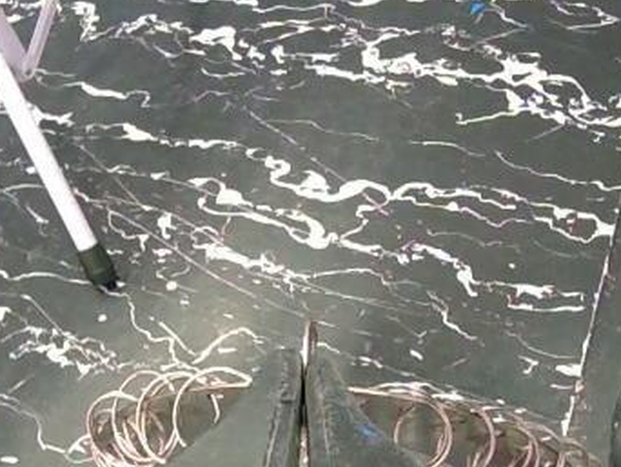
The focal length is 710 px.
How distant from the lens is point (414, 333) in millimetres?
423

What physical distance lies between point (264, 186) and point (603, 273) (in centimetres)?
23.4

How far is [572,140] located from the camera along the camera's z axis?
502 mm

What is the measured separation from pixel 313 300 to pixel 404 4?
30.6 cm

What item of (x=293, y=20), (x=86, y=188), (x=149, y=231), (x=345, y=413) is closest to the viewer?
(x=345, y=413)

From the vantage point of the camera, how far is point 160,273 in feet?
1.558

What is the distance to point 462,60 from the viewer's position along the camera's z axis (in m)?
0.568

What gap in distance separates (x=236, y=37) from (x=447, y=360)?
1.157 feet

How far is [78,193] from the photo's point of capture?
0.532 m

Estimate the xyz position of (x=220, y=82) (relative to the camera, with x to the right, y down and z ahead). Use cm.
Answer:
(-7.3, -12.2, 58.9)

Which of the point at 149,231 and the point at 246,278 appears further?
the point at 149,231

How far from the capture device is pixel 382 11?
0.619m

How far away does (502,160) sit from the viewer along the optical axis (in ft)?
1.638

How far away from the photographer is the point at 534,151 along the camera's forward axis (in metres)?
0.500

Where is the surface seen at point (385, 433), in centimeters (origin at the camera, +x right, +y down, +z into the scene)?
(1.0, 2.7, 9.6)

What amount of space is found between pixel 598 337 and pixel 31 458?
0.337 metres

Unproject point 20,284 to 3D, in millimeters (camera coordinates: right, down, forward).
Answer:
(-198, 35, 484)

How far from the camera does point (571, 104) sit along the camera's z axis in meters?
0.524

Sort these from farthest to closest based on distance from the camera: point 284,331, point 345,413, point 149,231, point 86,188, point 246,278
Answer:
point 86,188
point 149,231
point 246,278
point 284,331
point 345,413

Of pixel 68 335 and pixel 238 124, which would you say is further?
pixel 238 124

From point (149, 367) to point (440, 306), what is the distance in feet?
0.595

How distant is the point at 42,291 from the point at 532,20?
432mm

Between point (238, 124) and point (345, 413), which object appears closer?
point (345, 413)
